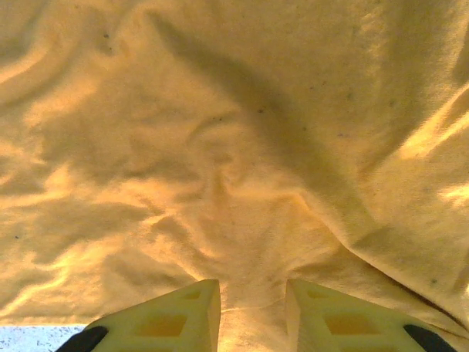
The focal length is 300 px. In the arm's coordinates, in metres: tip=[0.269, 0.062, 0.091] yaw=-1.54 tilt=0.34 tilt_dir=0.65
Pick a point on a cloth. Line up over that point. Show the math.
Cloth: pixel (247, 187)
Going straight down, the gripper lands at: (280, 218)
Offset right in the image ≈ -0.019 m
Offset up in the image ≈ 0.018 m
Image right, in the arm's axes = (cos(yaw), sin(yaw)) = (cos(-1.54), sin(-1.54)) = (0.031, -1.000)
Image up, in the arm's axes = (-sin(yaw), cos(yaw)) = (1.000, 0.031)
Move = offset right · image right + offset up · image up = -0.019 · (0.031, -1.000) + 0.018 · (1.000, 0.031) = (0.017, 0.020) m
Goal = tip + move = (0.269, 0.062) + (0.017, 0.020) = (0.286, 0.082) m
Length of the move = √(0.017² + 0.020²) = 0.026 m
Lined up before the move (within 0.02 m)? 0.026 ≥ 0.02, so no
